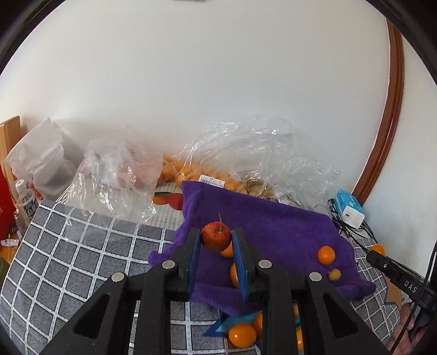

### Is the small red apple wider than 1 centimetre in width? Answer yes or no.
Yes

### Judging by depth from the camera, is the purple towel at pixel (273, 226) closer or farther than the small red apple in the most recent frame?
Farther

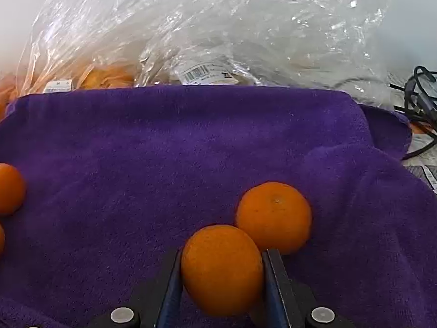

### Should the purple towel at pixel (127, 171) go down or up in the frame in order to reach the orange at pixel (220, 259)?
Down

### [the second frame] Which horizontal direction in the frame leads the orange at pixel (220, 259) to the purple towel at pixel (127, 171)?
Left

